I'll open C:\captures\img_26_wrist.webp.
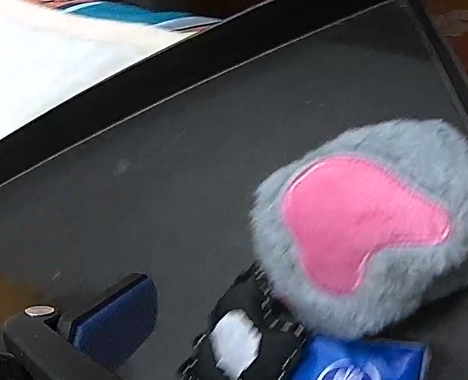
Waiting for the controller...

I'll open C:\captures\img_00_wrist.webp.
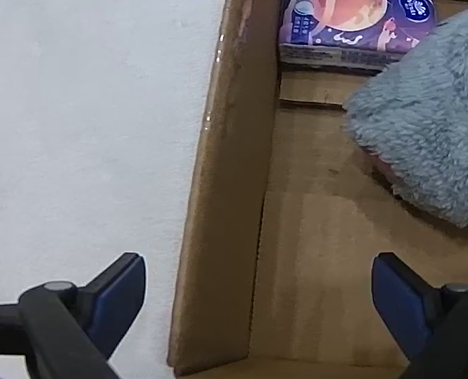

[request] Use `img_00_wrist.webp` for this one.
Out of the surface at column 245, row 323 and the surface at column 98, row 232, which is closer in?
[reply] The surface at column 245, row 323.
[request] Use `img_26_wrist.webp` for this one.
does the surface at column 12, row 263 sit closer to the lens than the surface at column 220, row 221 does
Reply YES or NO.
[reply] NO.
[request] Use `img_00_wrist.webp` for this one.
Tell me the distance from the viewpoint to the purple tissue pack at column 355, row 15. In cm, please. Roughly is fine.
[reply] 20 centimeters.
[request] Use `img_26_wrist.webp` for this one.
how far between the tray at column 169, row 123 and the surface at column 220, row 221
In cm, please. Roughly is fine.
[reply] 7 centimeters.
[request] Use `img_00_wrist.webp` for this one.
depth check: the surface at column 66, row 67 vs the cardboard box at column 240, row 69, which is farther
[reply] The surface at column 66, row 67.
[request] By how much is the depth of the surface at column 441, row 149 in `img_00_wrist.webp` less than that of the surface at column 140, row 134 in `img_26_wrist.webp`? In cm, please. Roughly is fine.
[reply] 15 centimeters.
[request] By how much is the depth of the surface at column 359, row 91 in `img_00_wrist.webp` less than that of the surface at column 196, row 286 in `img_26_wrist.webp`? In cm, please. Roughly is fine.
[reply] 8 centimeters.
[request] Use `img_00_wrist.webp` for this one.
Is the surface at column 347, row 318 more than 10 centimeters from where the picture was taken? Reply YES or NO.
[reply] YES.
